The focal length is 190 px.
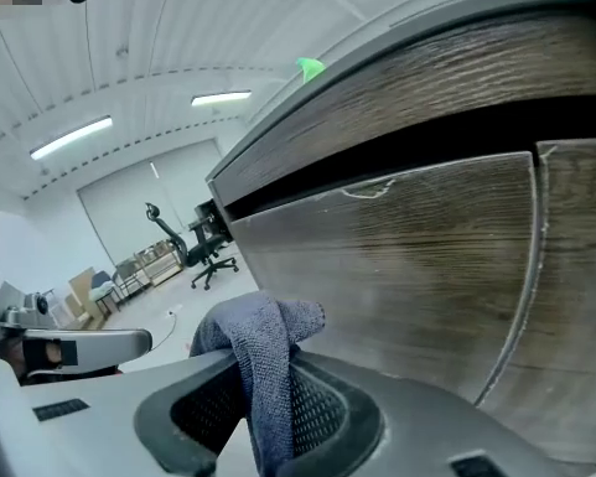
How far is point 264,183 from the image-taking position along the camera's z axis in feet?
0.746

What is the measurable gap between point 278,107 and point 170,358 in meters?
1.458

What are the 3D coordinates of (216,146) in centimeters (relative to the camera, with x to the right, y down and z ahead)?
(-196.8, -236.9, 422.3)

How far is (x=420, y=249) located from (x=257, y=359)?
15.3cm

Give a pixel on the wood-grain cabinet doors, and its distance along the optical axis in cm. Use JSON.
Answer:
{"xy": [420, 274], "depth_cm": 15.9}

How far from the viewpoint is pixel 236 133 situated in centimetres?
450.5

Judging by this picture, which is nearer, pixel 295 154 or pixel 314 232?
pixel 295 154

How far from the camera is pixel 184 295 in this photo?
191.0cm

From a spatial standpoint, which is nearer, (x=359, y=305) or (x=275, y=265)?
(x=359, y=305)

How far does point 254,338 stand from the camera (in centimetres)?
7.9

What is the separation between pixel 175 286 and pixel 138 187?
8.160ft

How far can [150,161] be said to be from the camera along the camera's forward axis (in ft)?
10.511

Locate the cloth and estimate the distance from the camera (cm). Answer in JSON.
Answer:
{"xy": [263, 333], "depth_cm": 8.3}

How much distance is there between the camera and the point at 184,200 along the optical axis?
3.695 meters

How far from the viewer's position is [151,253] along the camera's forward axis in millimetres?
3130

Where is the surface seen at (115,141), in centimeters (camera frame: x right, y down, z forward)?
(-329.4, -197.1, 234.2)

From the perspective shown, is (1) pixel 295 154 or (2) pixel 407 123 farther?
(1) pixel 295 154

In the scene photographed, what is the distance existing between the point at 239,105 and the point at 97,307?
5370 mm

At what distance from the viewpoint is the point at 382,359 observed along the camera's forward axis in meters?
0.233
